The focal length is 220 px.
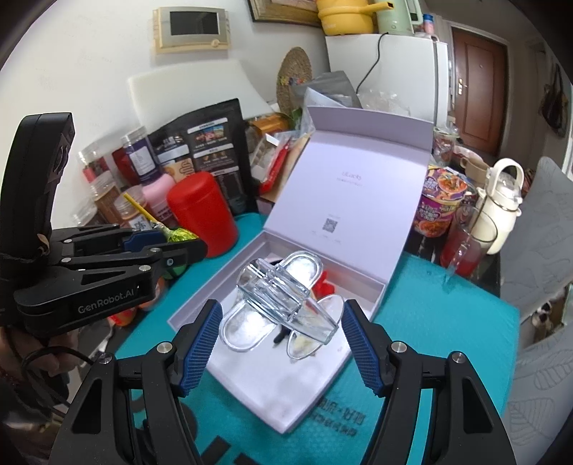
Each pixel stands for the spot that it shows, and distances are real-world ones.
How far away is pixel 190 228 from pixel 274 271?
30.6 centimetres

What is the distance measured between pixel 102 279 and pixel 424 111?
98.8cm

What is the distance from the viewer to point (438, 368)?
2.24 inches

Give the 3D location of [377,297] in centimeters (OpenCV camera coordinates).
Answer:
(13.6, 7.5, 28.6)

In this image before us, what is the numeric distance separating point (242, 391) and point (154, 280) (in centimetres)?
22.4

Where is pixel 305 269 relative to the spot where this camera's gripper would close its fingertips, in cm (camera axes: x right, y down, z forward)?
(1.3, -2.1, 0.3)

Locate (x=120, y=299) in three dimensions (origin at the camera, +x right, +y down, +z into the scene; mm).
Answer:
(-79, 27, 84)

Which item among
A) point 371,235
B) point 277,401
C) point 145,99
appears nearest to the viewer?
point 277,401

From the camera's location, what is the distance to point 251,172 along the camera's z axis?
0.445 meters

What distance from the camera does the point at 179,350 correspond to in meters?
0.067

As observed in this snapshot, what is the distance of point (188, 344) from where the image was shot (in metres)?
0.071

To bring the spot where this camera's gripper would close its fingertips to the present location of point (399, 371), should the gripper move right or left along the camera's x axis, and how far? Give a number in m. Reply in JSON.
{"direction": "right", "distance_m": 0.038}

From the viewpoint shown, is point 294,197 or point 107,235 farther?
point 294,197

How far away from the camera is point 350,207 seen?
31.0 cm

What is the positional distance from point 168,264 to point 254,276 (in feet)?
0.202

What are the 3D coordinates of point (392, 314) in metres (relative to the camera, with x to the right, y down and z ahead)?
(0.163, 0.103, 0.282)

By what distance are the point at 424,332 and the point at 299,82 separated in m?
0.710

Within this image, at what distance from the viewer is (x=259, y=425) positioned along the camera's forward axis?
0.681 feet

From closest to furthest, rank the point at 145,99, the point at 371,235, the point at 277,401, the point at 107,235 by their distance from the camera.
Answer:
the point at 107,235
the point at 277,401
the point at 371,235
the point at 145,99

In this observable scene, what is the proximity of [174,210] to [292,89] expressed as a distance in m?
0.465

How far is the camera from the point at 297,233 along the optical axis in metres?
0.342

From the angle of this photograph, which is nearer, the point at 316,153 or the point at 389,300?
the point at 389,300

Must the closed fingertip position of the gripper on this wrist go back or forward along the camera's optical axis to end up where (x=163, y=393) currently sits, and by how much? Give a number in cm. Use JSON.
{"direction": "back", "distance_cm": 8.3}

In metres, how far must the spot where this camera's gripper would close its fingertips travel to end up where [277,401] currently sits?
0.191

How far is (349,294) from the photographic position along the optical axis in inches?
12.62

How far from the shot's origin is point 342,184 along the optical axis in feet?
1.071
